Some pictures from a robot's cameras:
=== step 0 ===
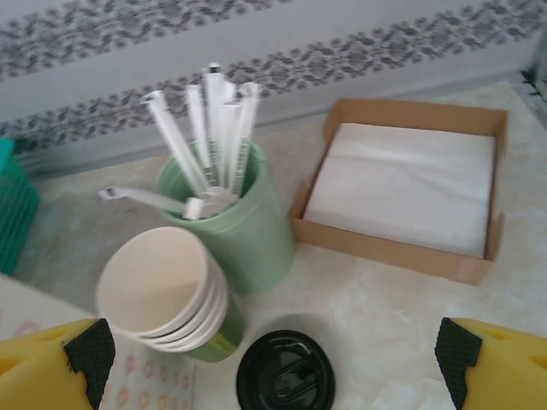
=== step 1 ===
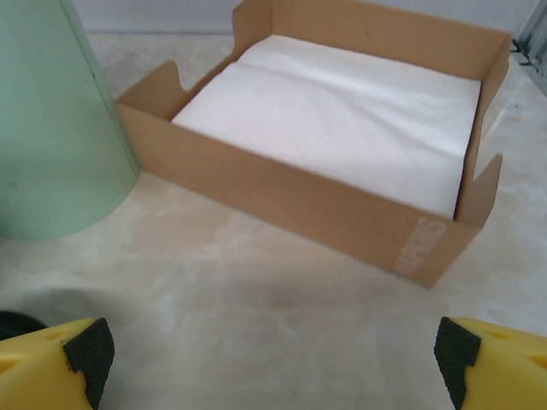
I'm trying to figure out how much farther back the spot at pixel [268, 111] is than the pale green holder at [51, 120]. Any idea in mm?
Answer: 96 mm
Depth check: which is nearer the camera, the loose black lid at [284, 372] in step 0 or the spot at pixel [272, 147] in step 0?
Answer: the loose black lid at [284, 372] in step 0
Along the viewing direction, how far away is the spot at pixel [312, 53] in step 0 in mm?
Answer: 495 mm
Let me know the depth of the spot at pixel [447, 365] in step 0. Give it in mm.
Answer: 90 mm
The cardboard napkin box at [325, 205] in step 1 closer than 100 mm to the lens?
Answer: no
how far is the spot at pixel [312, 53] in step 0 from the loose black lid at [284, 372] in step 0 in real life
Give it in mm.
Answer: 427 mm
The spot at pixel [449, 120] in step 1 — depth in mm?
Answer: 252 mm
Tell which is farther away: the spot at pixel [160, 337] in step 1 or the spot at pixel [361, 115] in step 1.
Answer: the spot at pixel [361, 115] in step 1
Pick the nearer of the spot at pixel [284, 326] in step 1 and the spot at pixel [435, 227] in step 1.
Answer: the spot at pixel [435, 227] in step 1
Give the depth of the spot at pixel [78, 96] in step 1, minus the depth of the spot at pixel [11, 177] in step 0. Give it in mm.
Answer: -348 mm
